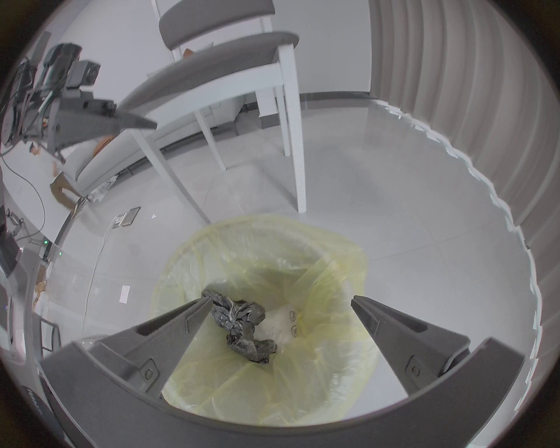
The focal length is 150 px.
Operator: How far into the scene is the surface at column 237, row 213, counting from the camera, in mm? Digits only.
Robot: 542
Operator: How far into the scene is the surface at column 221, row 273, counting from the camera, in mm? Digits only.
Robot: 205
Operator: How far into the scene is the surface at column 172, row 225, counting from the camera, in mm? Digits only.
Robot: 573
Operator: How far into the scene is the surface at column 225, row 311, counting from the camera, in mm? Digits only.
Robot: 192
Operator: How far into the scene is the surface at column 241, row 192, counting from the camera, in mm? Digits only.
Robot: 609
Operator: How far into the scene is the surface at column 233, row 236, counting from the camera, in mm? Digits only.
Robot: 188
